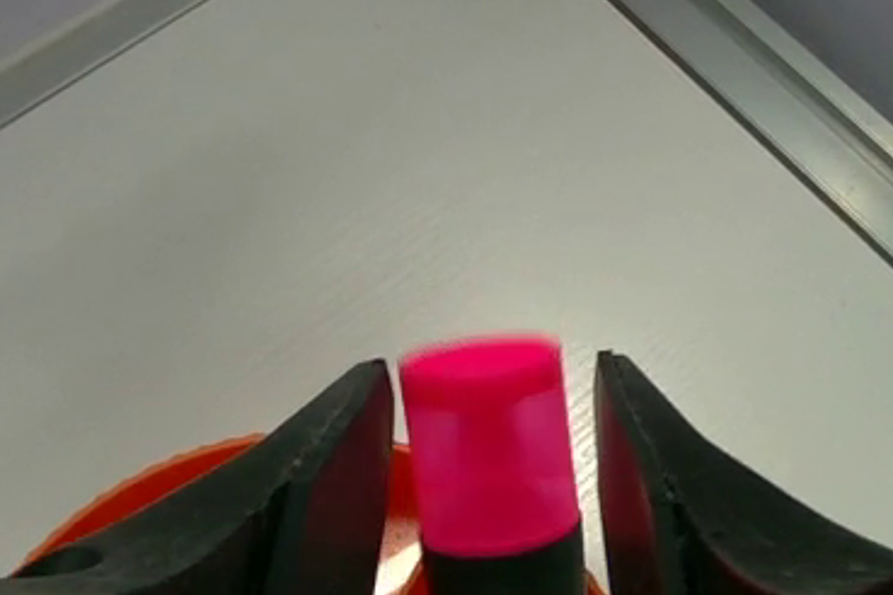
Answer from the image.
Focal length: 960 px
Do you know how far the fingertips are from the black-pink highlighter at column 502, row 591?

3.2 centimetres

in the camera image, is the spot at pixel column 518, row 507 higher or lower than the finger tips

lower

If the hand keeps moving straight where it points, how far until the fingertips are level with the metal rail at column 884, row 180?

16.0 centimetres

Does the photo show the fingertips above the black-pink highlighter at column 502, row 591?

yes

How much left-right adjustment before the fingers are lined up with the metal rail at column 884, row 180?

13.5 centimetres to the right

